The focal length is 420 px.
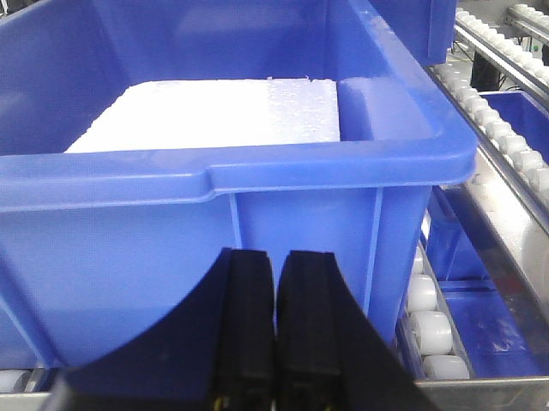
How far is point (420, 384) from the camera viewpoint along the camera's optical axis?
0.810ft

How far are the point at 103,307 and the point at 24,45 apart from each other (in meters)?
0.27

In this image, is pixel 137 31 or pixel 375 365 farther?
pixel 137 31

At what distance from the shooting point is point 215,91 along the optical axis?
48.6 centimetres

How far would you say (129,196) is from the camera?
0.17 metres

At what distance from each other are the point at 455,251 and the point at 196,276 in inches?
26.26

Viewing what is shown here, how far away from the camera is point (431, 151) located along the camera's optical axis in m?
0.17

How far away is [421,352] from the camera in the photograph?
0.30 m

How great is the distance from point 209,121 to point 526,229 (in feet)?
0.98

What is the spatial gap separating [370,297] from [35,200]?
0.594 ft

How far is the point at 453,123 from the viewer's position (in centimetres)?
18.9

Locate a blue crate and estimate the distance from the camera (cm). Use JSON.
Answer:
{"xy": [258, 171], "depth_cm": 17.1}

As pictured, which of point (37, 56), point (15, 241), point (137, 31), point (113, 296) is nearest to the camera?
point (15, 241)

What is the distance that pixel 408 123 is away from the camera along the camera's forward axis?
21.9 centimetres

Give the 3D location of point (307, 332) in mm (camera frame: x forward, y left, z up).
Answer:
(81, -8, -28)

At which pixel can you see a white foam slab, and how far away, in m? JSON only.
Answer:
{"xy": [215, 112], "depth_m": 0.441}

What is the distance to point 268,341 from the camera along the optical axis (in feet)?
0.26

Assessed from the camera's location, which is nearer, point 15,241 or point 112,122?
point 15,241

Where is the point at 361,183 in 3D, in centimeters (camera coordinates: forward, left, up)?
(17.6, -4.0, 0.1)
